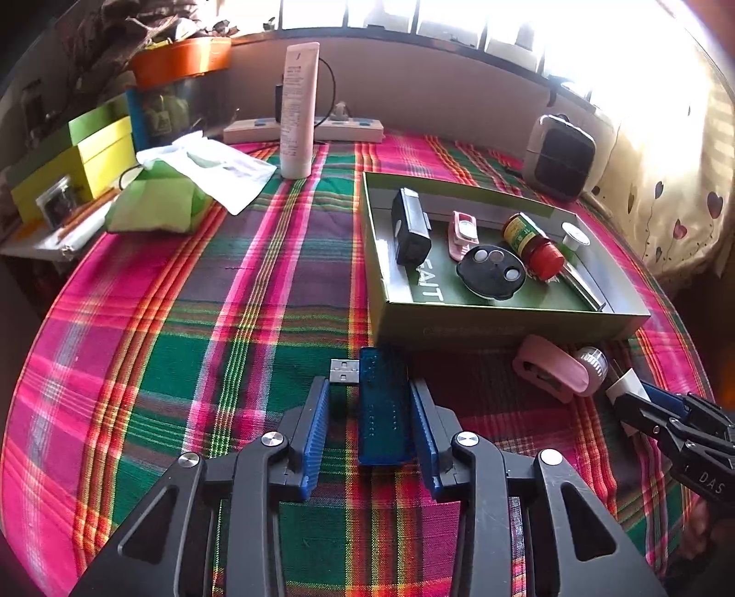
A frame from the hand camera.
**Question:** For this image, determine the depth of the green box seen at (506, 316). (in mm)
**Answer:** 127mm

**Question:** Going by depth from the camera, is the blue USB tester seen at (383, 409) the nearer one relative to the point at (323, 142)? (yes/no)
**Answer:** Yes

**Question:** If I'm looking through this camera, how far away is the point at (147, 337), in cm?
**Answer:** 13.0cm

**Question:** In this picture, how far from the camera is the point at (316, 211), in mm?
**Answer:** 222mm

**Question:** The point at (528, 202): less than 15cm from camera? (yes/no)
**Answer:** No

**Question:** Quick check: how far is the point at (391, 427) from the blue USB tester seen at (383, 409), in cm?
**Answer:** 0.8cm

